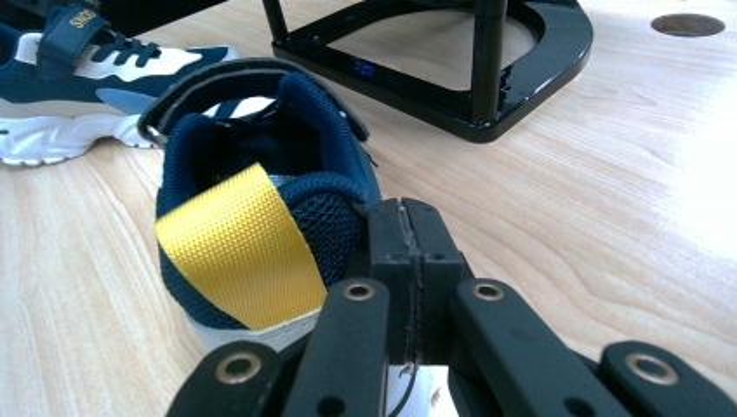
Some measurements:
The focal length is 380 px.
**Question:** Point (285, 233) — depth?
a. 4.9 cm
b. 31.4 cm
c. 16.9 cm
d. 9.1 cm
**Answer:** d

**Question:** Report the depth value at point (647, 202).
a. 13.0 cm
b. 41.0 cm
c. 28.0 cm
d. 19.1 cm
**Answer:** d

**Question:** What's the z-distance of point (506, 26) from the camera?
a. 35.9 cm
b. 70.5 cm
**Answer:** a

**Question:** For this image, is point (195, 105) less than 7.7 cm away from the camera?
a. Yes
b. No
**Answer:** b

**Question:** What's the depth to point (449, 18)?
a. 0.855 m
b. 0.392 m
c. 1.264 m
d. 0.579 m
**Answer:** b

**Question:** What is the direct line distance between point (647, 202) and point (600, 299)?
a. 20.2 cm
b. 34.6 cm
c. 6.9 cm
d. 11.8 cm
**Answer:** c

